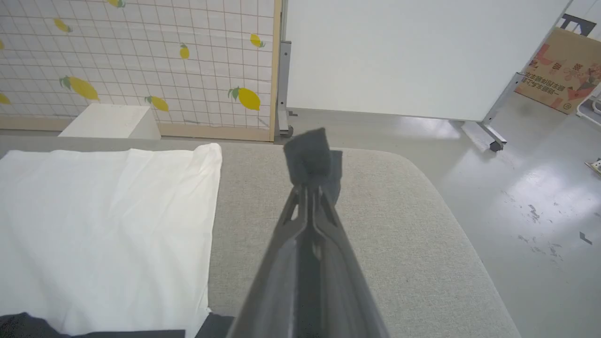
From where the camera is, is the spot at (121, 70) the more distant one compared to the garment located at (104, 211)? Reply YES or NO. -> YES.
